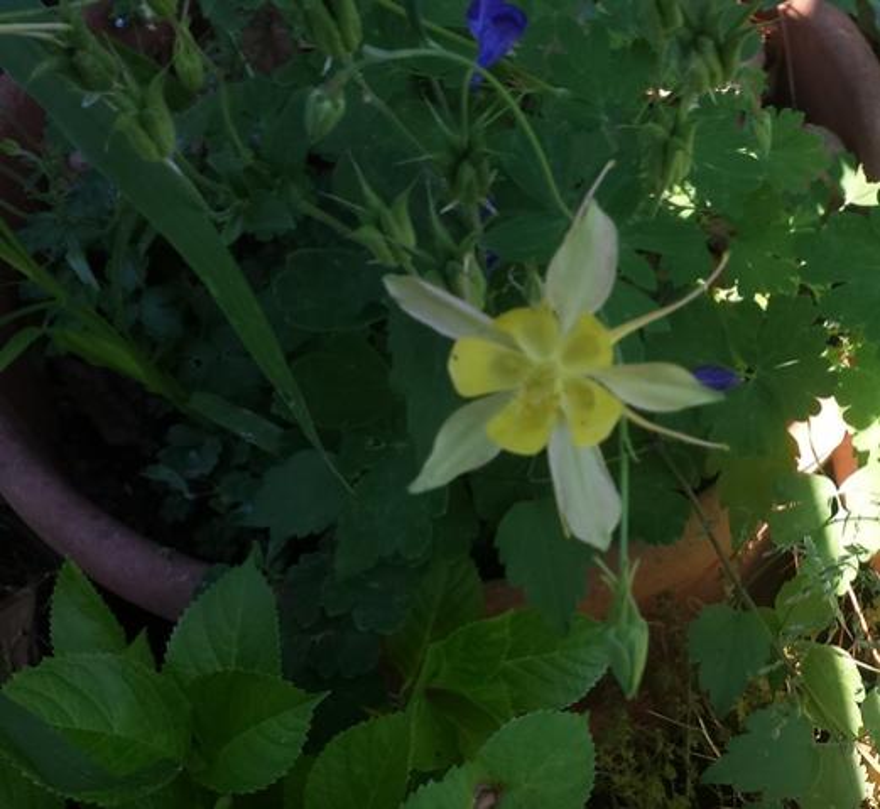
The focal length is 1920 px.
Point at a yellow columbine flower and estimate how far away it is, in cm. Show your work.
Pixel: (551, 377)
Edge pixels: (581, 539), (588, 195)
Apparent size = √((588 − 581)² + (539 − 195)²) = 344 px
Real size ≈ 6.7 cm
Depth = focal length × real size / apparent size = 1920 × 6.7 / 344 = 37.4 cm
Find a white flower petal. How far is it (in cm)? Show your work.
Pixel: (583, 266)
Edge pixels: (564, 330), (592, 191)
Apparent size = √((592 − 564)² + (330 − 191)²) = 142 px
Real size ≈ 2.7 cm
Depth = focal length × real size / apparent size = 1920 × 2.7 / 142 = 36.5 cm
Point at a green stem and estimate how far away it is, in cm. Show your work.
Pixel: (494, 85)
Edge pixels: (365, 49), (571, 211)
Apparent size = √((571 − 365)² + (211 − 49)²) = 262 px
Real size ≈ 5.2 cm
Depth = focal length × real size / apparent size = 1920 × 5.2 / 262 = 38.1 cm
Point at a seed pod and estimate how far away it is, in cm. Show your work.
Pixel: (157, 117)
Edge pixels: (156, 75), (164, 157)
Apparent size = √((164 − 156)² + (157 − 75)²) = 82 px
Real size ≈ 1.7 cm
Depth = focal length × real size / apparent size = 1920 × 1.7 / 82 = 39.8 cm
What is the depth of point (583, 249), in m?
0.367
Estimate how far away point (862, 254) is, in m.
0.519
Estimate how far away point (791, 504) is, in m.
0.566
